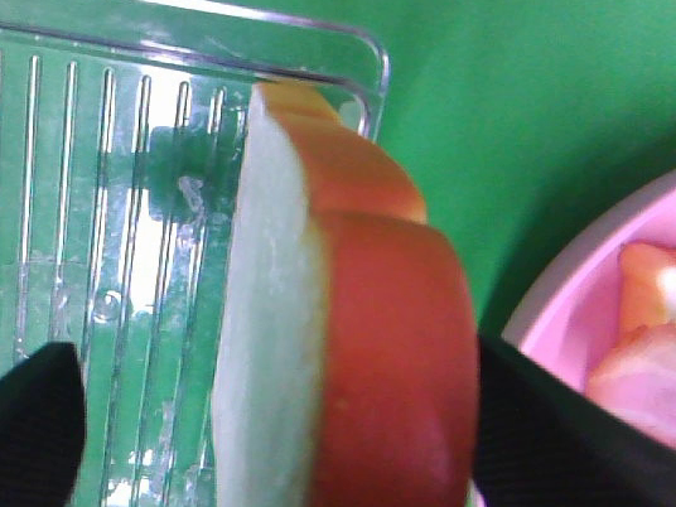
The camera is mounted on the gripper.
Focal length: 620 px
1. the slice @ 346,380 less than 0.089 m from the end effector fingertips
Yes.
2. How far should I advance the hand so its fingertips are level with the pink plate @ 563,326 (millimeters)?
Approx. 76 mm.
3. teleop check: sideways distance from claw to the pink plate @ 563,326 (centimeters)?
Just about 9.7 cm to the right.
